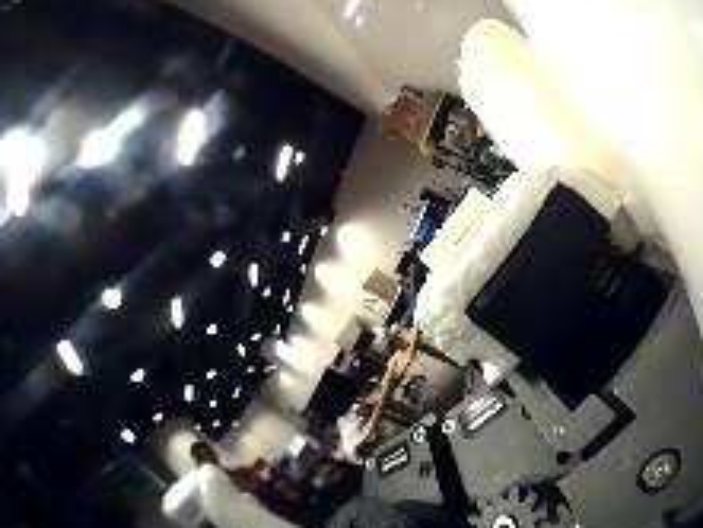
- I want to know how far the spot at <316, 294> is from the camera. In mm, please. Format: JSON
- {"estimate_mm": 6961}
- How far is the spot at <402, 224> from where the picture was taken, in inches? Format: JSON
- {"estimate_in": 221.9}
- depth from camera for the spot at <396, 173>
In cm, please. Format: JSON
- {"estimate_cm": 549.3}
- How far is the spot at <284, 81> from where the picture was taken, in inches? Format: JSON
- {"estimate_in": 125.3}
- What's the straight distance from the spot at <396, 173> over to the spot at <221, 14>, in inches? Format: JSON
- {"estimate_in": 188.1}
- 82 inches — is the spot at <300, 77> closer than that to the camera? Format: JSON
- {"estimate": false}
